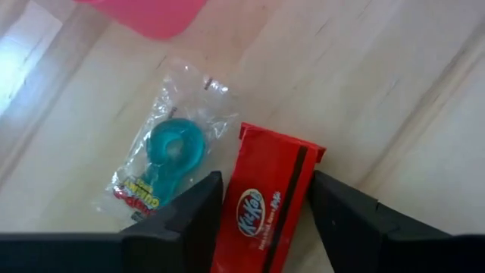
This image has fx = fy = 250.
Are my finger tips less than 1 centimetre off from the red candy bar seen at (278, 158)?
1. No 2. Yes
1.
